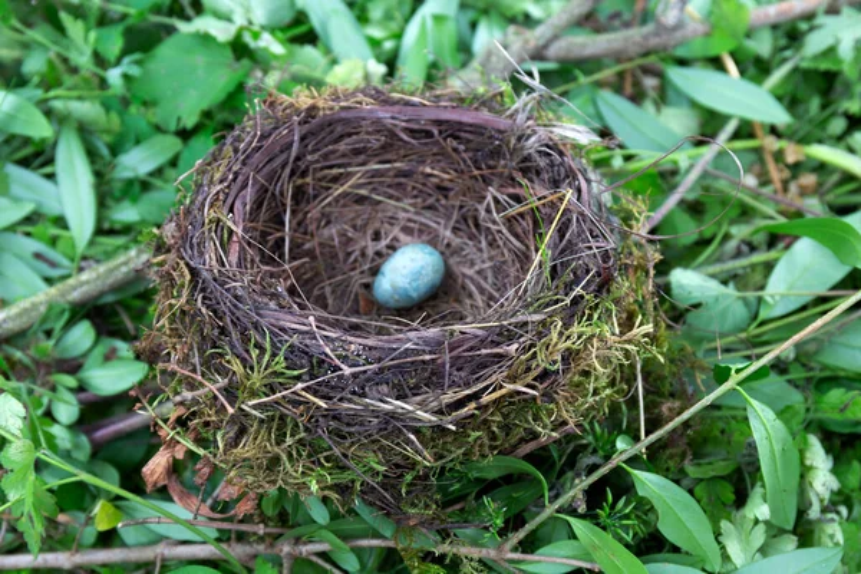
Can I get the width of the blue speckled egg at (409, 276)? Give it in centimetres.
2.0 centimetres
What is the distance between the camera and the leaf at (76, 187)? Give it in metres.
0.404 metres
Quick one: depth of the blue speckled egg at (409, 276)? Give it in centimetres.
37.4 centimetres
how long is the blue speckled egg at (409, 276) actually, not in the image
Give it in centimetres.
2.8 centimetres
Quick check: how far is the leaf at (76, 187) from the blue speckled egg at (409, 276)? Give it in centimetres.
13.9 centimetres
